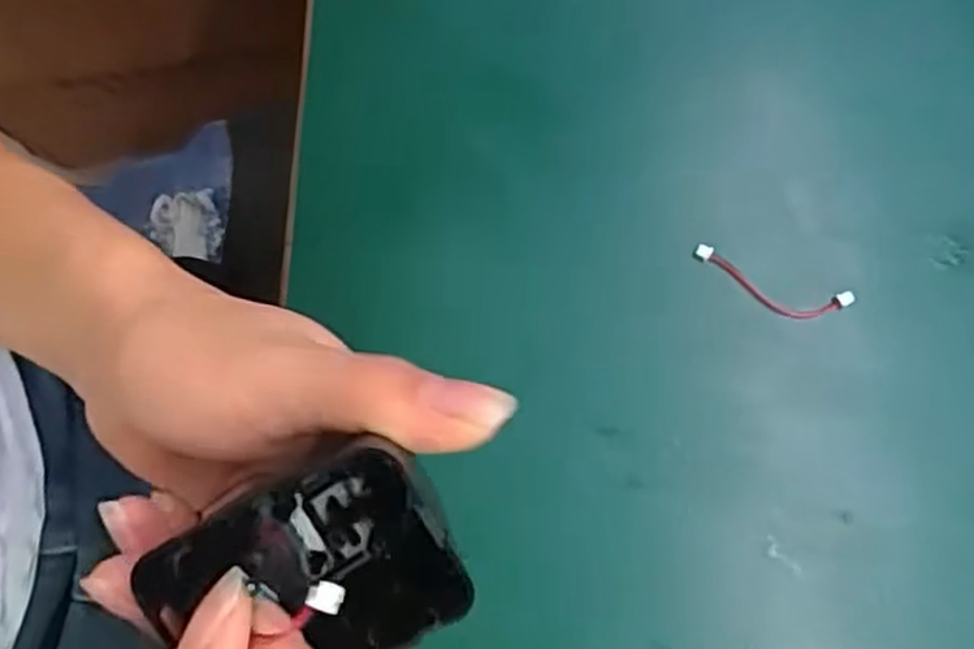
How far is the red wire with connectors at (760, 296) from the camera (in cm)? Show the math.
Edges: (692, 252), (853, 305)
Actual size: about 5.6 cm
Apparent size = sqrt((853 - 692)^2 + (305 - 252)^2) = 169 px
Focal length: about 900 px
Depth = focal length * actual size / apparent size = 900 * 5.6 / 169 = 29.8 cm
